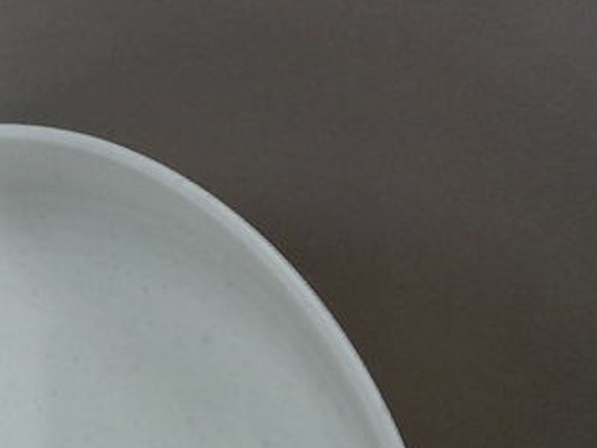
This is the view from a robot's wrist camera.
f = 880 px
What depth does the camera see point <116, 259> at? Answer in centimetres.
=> Approximately 19.6 centimetres.
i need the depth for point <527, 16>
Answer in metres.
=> Approximately 0.177 metres.
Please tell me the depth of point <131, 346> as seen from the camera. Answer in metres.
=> Approximately 0.197 metres.
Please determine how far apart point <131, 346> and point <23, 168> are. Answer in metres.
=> Approximately 0.045 metres.
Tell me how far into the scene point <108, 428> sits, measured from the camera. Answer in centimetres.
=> Approximately 20.0 centimetres.
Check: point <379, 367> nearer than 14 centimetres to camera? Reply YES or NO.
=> NO.
